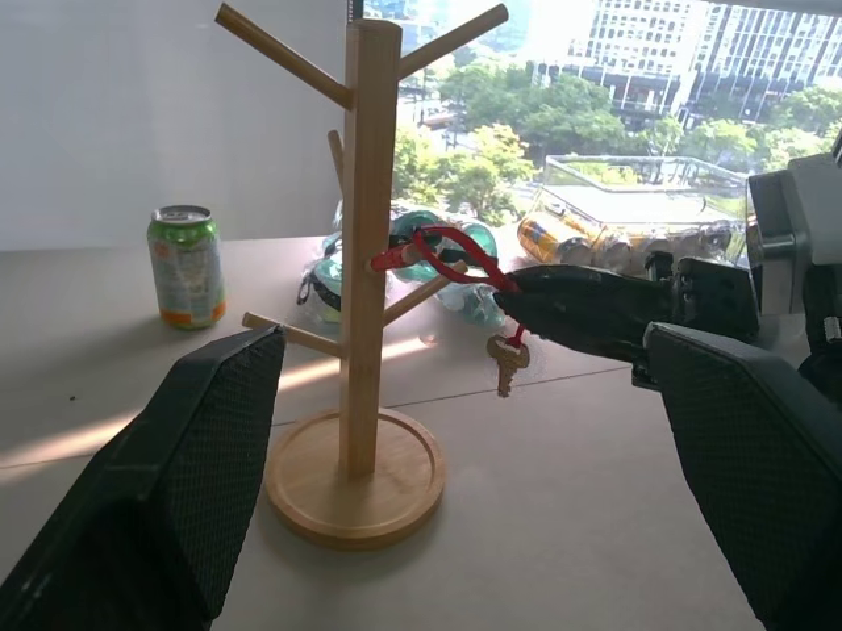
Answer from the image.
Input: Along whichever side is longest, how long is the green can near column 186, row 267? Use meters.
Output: It's about 0.116 meters long.
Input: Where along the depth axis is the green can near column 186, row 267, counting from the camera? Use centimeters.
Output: 47.2 centimeters, roughly.
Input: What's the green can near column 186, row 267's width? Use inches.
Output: Looks like 2.3 inches.
